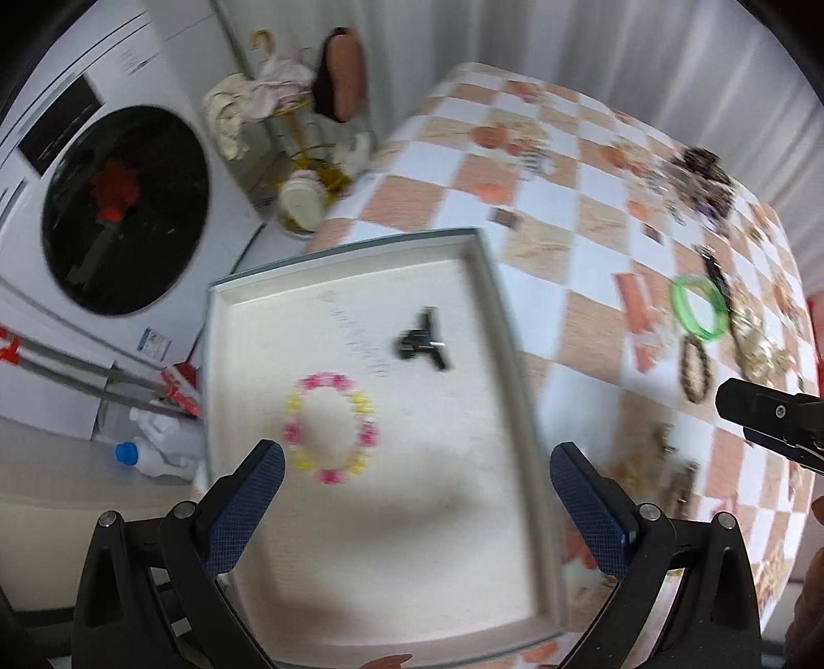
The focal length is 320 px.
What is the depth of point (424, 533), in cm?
18.0
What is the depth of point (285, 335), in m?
0.224
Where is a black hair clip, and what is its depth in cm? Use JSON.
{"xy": [422, 340], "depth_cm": 20.5}
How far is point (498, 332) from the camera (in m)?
0.207
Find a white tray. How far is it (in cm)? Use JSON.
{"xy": [433, 556], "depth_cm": 17.5}
